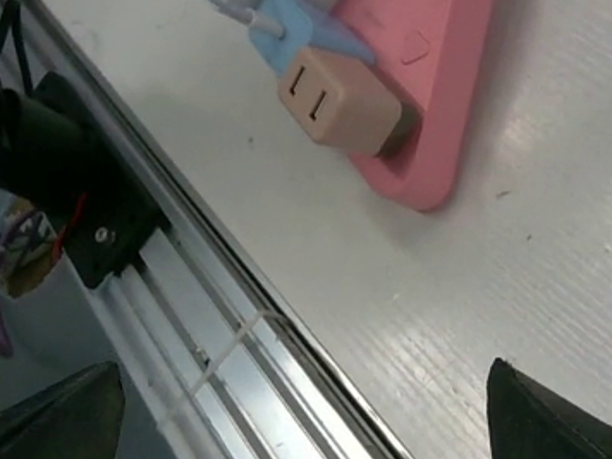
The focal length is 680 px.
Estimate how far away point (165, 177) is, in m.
0.433
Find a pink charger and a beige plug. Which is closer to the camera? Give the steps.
Pink charger: pixel (420, 0), depth ~ 29.7 cm
Beige plug: pixel (348, 110), depth ~ 26.1 cm
Compare the depths: 26.1 < 29.7
Answer: beige plug
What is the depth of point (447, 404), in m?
0.289
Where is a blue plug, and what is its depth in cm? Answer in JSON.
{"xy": [308, 26], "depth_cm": 28.3}
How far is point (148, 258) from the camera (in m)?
0.419
